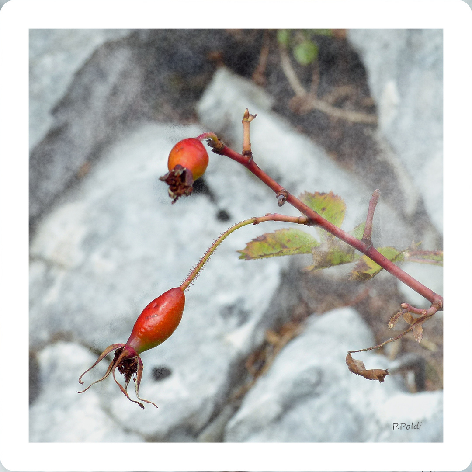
Report the longest visible dimension of the rose hip fruit at (143, 340). In cm, please.
=> 3.9
Distance between the rose hip fruit at (143, 340) and the reddish branch at (327, 224) please
In cm, please.
=> 6.3
